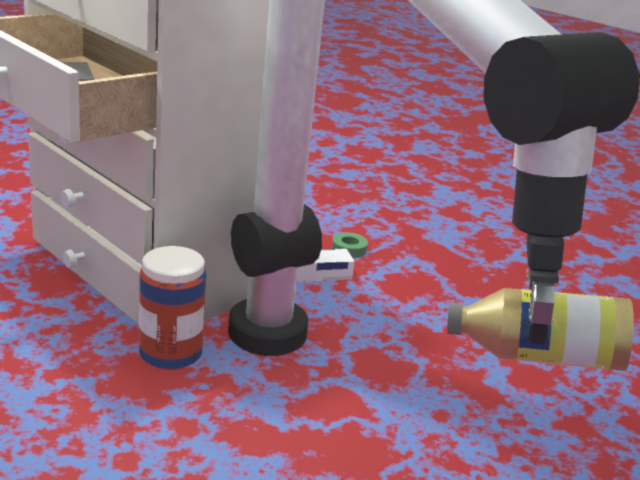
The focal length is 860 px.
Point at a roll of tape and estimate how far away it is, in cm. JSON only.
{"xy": [350, 244], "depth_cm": 155.4}
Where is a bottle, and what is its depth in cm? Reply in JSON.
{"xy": [568, 336], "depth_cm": 77.4}
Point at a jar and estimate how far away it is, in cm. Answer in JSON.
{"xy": [171, 307], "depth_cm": 111.4}
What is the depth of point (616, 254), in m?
1.64
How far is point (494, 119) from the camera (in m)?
0.74
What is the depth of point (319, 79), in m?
2.50
